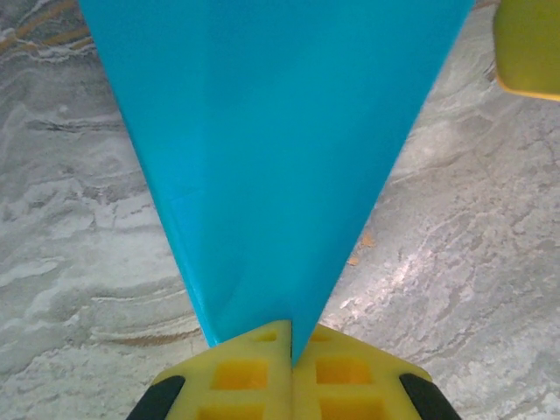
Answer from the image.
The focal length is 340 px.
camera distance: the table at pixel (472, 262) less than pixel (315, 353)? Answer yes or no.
no

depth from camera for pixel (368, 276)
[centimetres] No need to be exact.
10 centimetres

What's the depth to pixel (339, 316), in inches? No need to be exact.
4 inches

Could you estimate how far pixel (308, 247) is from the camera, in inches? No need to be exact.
4 inches

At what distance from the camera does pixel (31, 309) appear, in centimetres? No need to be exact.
8 centimetres

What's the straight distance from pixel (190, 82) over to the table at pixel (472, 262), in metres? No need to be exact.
0.10 metres

